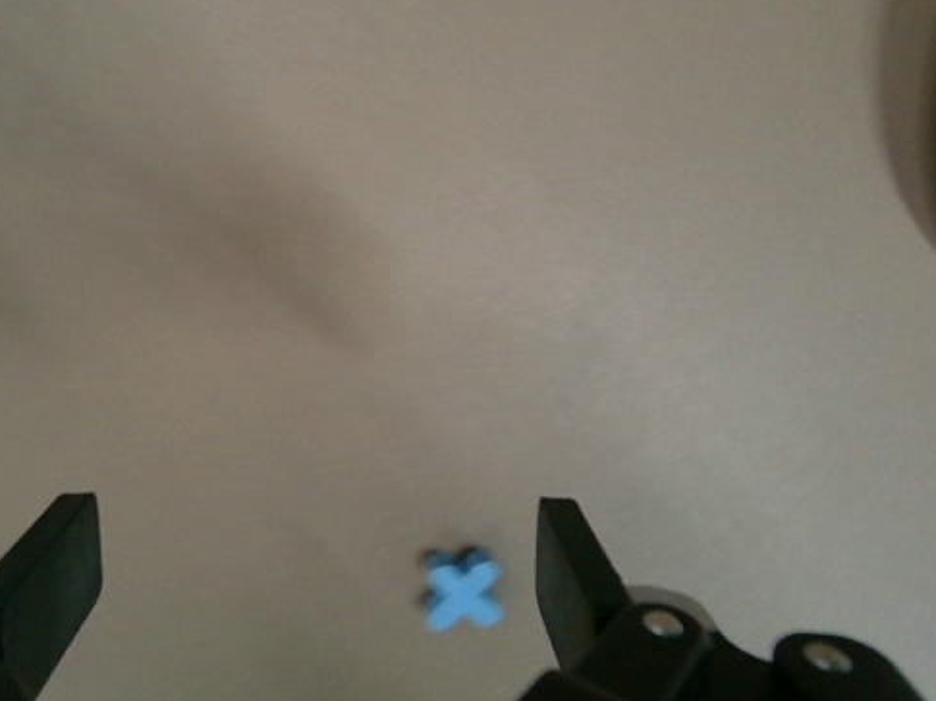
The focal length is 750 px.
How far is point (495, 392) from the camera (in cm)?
24.0
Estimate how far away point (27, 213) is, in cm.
22.0
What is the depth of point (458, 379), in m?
0.238
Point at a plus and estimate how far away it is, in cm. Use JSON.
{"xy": [466, 589], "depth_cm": 24.5}
